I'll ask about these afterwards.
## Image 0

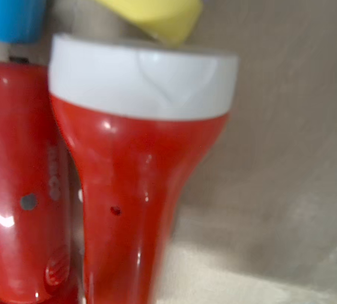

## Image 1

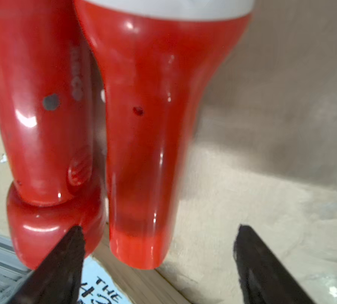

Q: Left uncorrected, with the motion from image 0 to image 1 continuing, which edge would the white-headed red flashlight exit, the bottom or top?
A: Top.
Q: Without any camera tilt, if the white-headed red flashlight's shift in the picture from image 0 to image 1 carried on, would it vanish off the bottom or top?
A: Top.
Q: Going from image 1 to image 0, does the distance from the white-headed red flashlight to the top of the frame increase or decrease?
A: Increase.
